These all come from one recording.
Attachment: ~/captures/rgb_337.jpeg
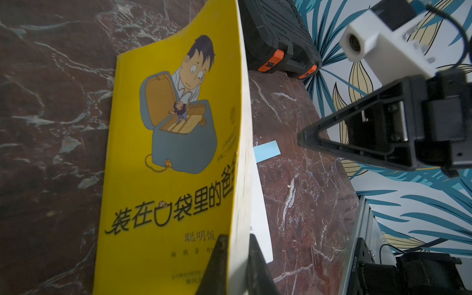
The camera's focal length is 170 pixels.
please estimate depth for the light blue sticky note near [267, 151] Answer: The z-distance from the camera to the light blue sticky note near [267, 151] is 12.0 inches.
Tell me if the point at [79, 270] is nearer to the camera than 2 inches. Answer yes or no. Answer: no
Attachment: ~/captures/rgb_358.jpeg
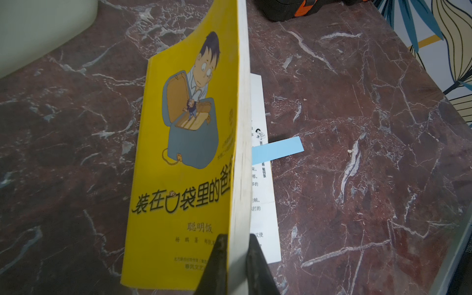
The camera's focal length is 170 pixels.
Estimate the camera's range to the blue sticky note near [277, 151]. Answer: The blue sticky note near [277, 151] sits 7.6 inches from the camera.
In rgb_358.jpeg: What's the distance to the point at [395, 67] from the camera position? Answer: The point at [395, 67] is at a depth of 14.3 inches.
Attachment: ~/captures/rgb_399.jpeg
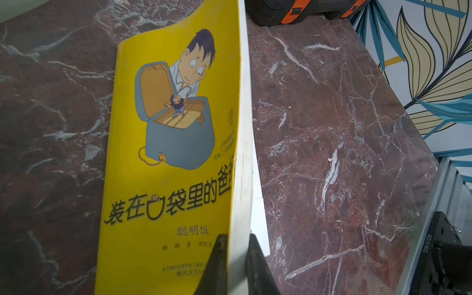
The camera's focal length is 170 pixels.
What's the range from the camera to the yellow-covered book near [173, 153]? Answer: The yellow-covered book near [173, 153] has a depth from the camera of 5.3 inches.
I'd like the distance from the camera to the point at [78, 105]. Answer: The estimated depth of the point at [78, 105] from the camera is 5.9 inches.
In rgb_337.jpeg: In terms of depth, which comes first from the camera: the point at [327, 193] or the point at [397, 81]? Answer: Of the point at [327, 193] and the point at [397, 81], the camera is closer to the point at [397, 81].
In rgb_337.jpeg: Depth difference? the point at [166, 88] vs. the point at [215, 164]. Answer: From the viewpoint, the point at [166, 88] is farther than the point at [215, 164] by approximately 1.7 inches.
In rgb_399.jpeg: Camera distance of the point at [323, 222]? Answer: The range from the camera to the point at [323, 222] is 8.8 inches.
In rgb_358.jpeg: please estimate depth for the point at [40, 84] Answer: Looking through the camera, the point at [40, 84] is about 6.6 inches away.
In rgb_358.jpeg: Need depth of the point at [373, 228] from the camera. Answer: Judging by eye, the point at [373, 228] is 9.0 inches from the camera.
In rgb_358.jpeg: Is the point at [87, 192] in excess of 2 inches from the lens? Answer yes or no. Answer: yes
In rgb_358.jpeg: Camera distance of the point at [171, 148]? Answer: The point at [171, 148] lies at roughly 5.8 inches from the camera.
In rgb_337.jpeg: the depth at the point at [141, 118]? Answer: Judging by eye, the point at [141, 118] is 5.7 inches from the camera.
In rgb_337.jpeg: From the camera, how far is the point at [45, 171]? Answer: The picture puts the point at [45, 171] at a depth of 4.7 inches.
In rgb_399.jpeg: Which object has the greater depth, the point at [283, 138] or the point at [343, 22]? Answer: From the camera's viewpoint, the farther of the point at [283, 138] and the point at [343, 22] is the point at [343, 22].
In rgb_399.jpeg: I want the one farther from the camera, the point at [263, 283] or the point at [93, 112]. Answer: Given the point at [263, 283] and the point at [93, 112], the farther one from the lens is the point at [93, 112].
